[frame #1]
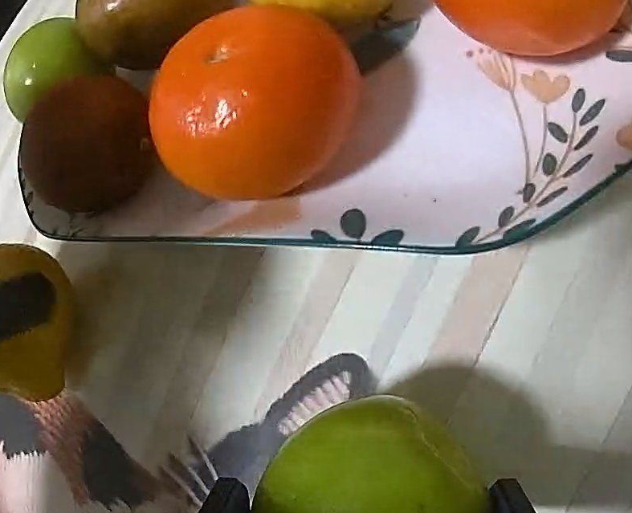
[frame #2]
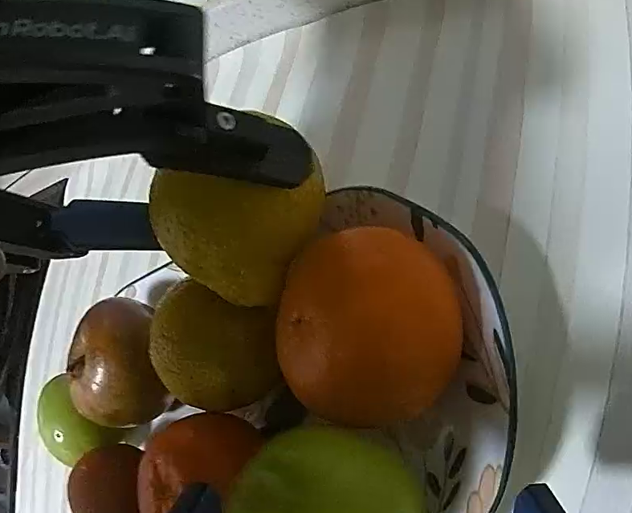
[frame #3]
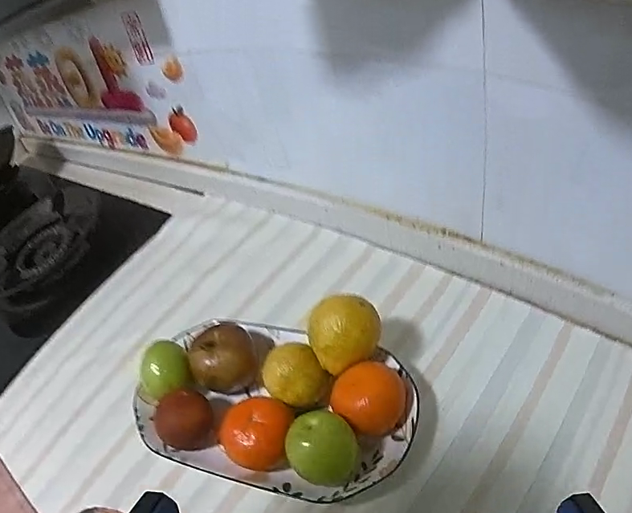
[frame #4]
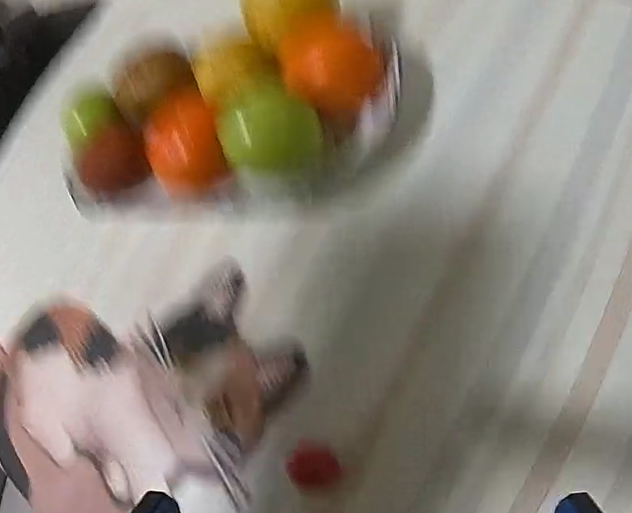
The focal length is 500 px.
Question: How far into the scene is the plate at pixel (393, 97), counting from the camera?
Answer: 0.283 m

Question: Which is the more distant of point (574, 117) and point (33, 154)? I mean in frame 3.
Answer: point (33, 154)

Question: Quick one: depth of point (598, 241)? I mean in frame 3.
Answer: 0.390 m

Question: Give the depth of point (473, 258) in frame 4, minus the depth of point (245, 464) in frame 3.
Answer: -0.114 m

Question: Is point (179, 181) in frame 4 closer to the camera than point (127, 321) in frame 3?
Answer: yep

